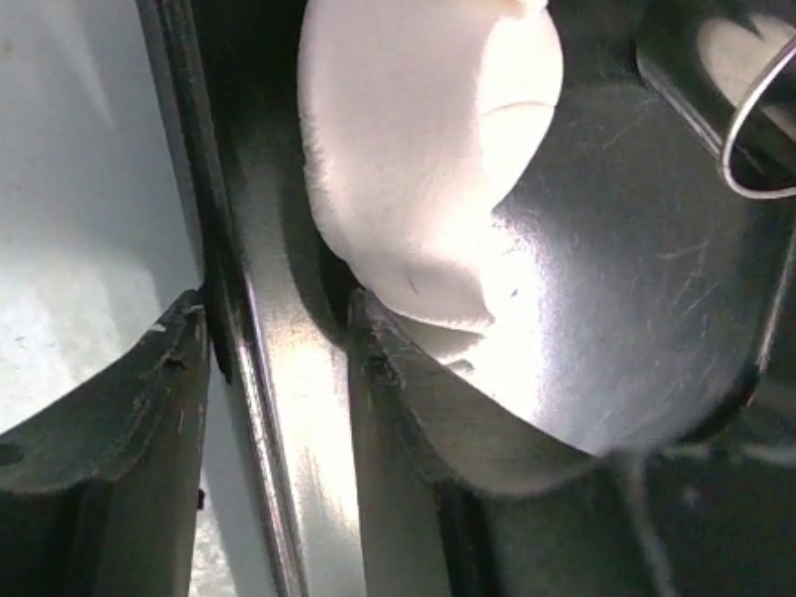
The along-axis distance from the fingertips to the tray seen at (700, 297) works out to 6.4 centimetres.
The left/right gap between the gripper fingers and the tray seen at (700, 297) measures 14.0 centimetres to the right.
